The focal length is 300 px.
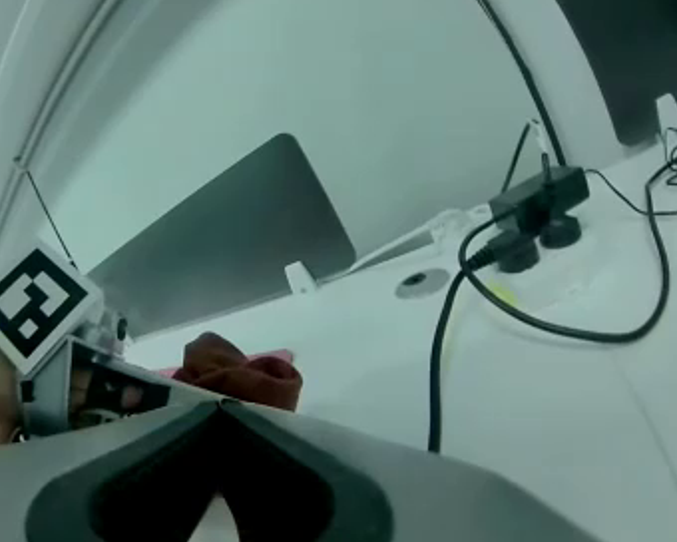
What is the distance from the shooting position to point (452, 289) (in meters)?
0.252

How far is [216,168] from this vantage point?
2.471 ft

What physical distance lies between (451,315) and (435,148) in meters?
0.474

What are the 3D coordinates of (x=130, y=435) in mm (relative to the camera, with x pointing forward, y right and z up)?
(68, -56, -51)

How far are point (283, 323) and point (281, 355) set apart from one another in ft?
0.313

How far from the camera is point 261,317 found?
50.7 centimetres

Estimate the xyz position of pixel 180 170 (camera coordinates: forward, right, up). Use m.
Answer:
(0.774, -0.453, 0.303)

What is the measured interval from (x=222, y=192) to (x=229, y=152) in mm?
318

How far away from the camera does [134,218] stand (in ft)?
2.888

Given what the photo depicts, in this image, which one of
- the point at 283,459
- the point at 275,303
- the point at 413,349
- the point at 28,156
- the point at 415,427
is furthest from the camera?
the point at 28,156

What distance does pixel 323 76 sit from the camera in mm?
620

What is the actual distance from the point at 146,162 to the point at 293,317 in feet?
2.464

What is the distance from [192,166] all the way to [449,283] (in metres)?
0.741

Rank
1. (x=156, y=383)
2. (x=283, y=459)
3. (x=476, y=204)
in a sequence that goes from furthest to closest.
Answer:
(x=476, y=204)
(x=156, y=383)
(x=283, y=459)

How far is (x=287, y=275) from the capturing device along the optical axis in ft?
1.707

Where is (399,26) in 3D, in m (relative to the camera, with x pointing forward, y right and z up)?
(0.554, 0.165, 0.498)

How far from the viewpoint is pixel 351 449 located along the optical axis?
3.25 inches

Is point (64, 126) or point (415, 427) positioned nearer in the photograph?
point (415, 427)

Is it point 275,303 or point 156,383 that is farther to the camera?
point 275,303

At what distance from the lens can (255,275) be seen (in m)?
0.542

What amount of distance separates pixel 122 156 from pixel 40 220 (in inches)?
32.75

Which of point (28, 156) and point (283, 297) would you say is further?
point (28, 156)

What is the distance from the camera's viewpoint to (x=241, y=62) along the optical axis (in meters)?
0.623
